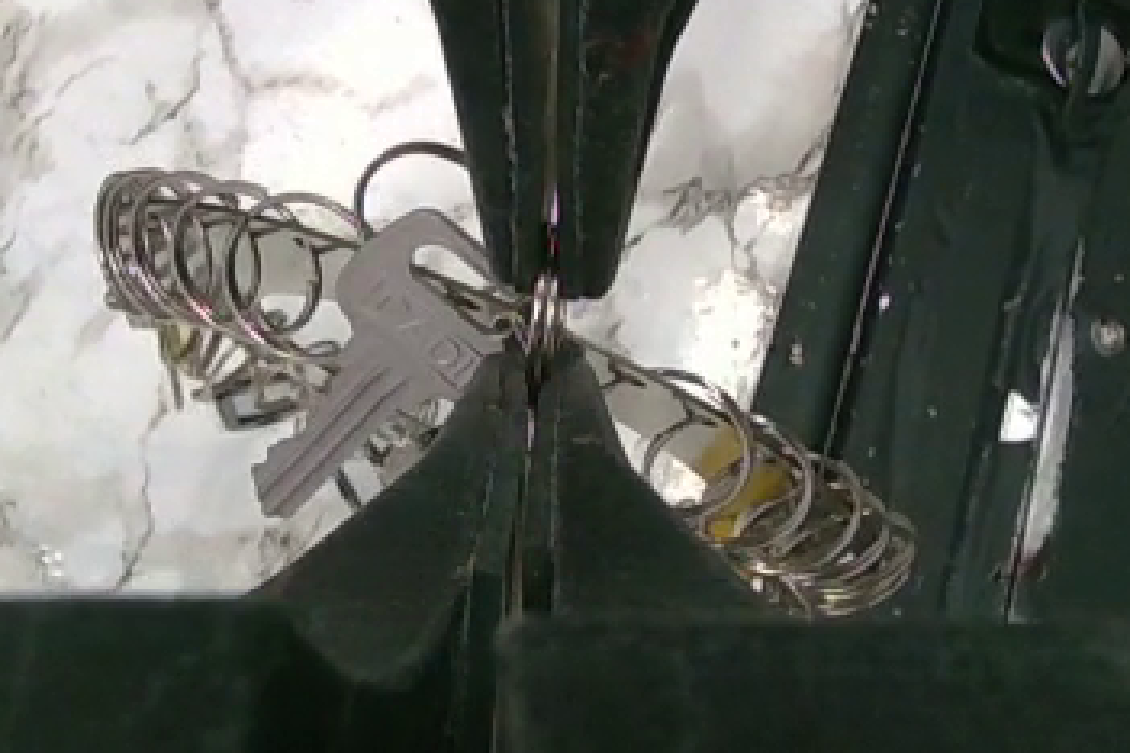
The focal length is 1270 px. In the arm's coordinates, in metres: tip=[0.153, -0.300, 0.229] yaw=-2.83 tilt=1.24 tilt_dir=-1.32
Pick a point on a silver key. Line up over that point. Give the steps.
Silver key: at (410, 352)
Spot straight below the gripper: (431, 572)
Gap right in the image: about -0.016 m
Gap up in the image: about 0.005 m
Image right, in the arm's axes = (cos(yaw), sin(yaw)) = (cos(-2.83), sin(-2.83)) = (-0.952, -0.307)
Image up, in the arm's axes = (-sin(yaw), cos(yaw)) = (0.307, -0.952)
Move = gap right * image right + gap up * image up = -0.016 * (-0.952, -0.307) + 0.005 * (0.307, -0.952) = (0.017, 0.000) m
New position = tip + move = (0.153, -0.300) + (0.017, 0.000) = (0.170, -0.300) m
Distance to move = sqrt(0.017^2 + 0.000^2) = 0.017 m
Lined up to begin with (within 0.02 m)? 0.017 < 0.02, so yes
